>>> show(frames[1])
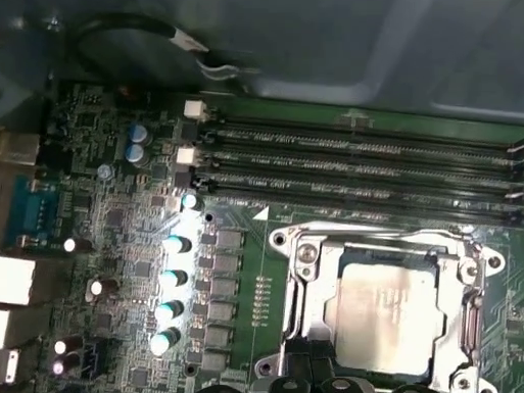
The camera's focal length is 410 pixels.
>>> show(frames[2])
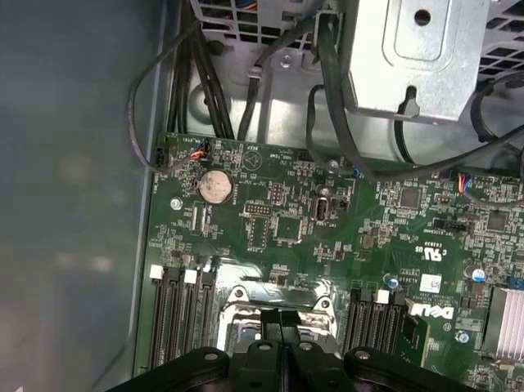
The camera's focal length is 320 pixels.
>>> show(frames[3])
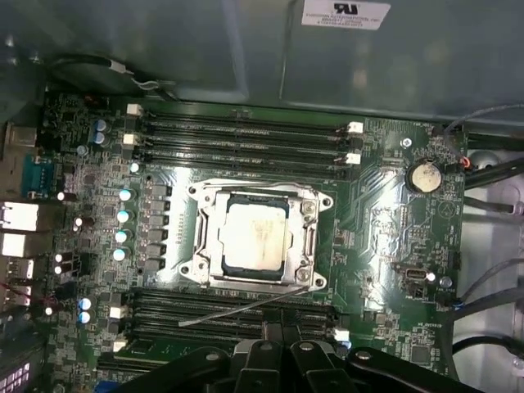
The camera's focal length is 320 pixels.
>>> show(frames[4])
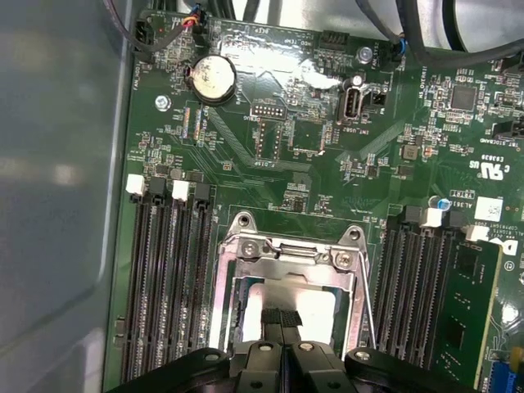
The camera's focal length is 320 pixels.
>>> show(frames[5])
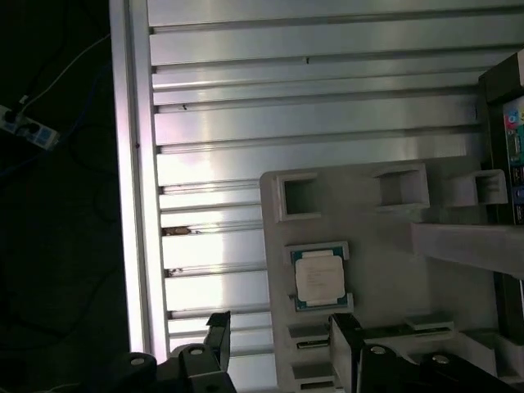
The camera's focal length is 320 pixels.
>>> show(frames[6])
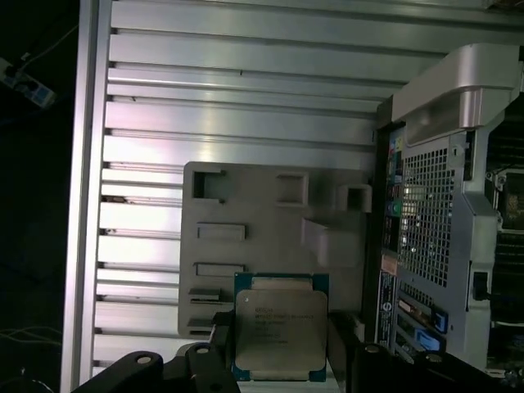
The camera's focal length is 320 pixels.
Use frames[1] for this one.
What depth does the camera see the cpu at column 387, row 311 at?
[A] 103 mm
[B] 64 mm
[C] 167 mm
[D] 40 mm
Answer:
[C] 167 mm
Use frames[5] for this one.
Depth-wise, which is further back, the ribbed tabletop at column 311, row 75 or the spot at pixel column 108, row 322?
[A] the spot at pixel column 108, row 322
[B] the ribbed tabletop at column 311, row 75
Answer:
[A] the spot at pixel column 108, row 322
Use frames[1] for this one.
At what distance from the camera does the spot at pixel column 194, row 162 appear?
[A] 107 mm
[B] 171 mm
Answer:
[B] 171 mm
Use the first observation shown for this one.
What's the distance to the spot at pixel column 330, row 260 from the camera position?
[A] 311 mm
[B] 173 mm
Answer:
[B] 173 mm
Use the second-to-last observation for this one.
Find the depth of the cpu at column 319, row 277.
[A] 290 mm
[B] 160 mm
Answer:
[A] 290 mm
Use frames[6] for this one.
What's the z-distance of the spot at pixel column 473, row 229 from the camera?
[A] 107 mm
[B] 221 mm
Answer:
[B] 221 mm
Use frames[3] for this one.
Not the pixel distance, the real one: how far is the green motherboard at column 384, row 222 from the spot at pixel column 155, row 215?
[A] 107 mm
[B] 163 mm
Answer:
[B] 163 mm
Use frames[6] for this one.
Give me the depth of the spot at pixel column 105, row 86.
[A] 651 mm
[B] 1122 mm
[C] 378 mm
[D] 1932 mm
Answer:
[C] 378 mm
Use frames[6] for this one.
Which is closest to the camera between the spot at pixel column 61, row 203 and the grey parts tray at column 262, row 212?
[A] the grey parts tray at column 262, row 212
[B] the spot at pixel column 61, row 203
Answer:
[A] the grey parts tray at column 262, row 212
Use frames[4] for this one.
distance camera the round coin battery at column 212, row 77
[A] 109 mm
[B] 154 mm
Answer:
[B] 154 mm
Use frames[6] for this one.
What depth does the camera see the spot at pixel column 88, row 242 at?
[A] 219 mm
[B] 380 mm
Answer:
[B] 380 mm
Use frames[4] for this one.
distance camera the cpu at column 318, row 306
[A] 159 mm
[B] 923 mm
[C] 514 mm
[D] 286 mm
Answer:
[A] 159 mm
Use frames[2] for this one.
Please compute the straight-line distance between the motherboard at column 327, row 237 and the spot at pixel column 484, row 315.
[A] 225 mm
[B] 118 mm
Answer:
[B] 118 mm
